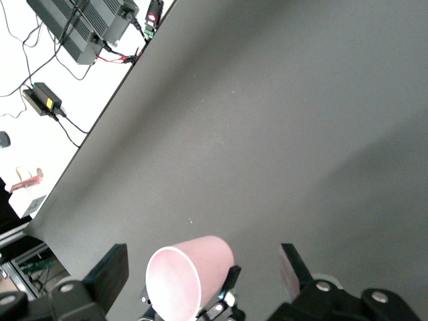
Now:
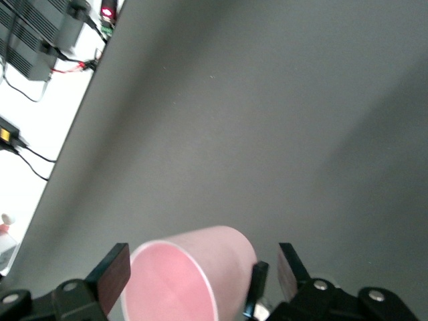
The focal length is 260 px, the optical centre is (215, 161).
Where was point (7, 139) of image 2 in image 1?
[50, 107]
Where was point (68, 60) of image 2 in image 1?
[112, 52]
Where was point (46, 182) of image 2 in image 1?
[77, 149]
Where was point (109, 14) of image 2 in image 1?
[153, 19]
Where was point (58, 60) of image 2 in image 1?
[103, 50]
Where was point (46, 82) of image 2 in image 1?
[91, 66]
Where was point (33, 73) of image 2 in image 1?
[81, 58]
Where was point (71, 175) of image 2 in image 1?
[101, 148]
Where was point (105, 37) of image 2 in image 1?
[146, 38]
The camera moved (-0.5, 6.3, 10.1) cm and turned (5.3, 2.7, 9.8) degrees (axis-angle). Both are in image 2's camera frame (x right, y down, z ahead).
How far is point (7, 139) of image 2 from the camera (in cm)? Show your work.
Same point in image 1: (50, 107)
Lens distortion: small
Corrected for the turn = (50, 107) rotated by (-5.3, -2.7, -9.8) degrees = (29, 161)
Shift in x = 29 − 7 = 22 px
Pixels from centre = 29 − 215 = -186 px
Depth = (focal length × move right − pixels from centre × move ahead) / shift = (260 × (-0.5) − (-186) × 10.1) / 22 = (-130 − (-1878.6)) / 22 = 1748.6 / 22 = 79.5 cm
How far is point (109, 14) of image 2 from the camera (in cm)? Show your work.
Same point in image 1: (153, 19)
Lens distortion: small
Corrected for the turn = (153, 19) rotated by (-5.3, -2.7, -9.8) degrees = (122, 60)
Shift in y = 60 − 14 = 46 px
Pixels from centre = 60 − 161 = -101 px
Depth = (focal length × move down − pixels from centre × move ahead) / shift = (260 × 6.3 − (-101) × 10.1) / 46 = (1638 − (-1020.1)) / 46 = 2658.1 / 46 = 57.8 cm
